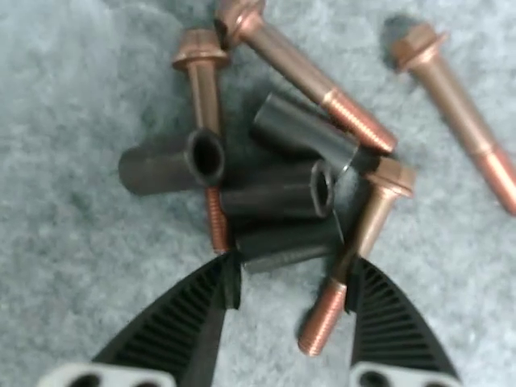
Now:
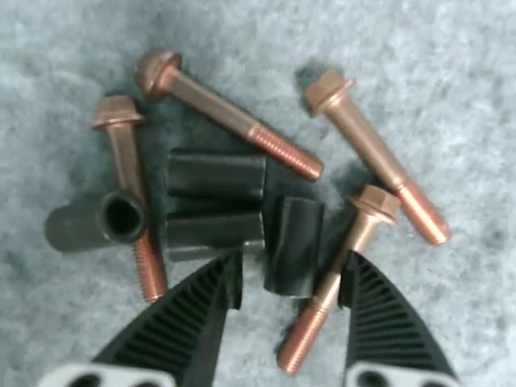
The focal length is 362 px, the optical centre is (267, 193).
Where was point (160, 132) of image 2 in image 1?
[239, 77]
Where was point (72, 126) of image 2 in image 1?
[148, 63]
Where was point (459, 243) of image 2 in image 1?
out of view
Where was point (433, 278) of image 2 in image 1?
[514, 250]
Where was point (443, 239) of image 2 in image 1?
out of view
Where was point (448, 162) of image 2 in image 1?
out of view
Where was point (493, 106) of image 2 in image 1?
out of view
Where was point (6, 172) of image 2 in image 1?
[74, 108]
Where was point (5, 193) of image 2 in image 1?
[72, 130]
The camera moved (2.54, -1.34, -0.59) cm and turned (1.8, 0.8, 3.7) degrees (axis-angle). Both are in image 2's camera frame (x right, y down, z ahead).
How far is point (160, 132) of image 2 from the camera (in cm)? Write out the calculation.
Match in image 1: (239, 77)
Lens distortion: small
Corrected for the turn = (239, 77) rotated by (-1.8, -0.8, -3.7) degrees = (227, 91)
Disparity in x = 227 - 160 = 67 px
Pixels from centre = 227 - 267 = -40 px
Depth = (focal length * move right - pixels from centre * move ahead) / disparity = (362 * 2.54 - (-40) * (-0.59)) / 67 = (919.48 - 23.6) / 67 = 895.88 / 67 = 13.4 cm
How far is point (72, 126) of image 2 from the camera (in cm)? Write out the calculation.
Match in image 1: (148, 63)
Lens distortion: small
Corrected for the turn = (148, 63) rotated by (-1.8, -0.8, -3.7) degrees = (136, 83)
Disparity in x = 136 - 72 = 64 px
Pixels from centre = 136 - 267 = -131 px
Depth = (focal length * move right - pixels from centre * move ahead) / disparity = (362 * 2.54 - (-131) * (-0.59)) / 64 = (919.48 - 77.29) / 64 = 842.19 / 64 = 13.2 cm
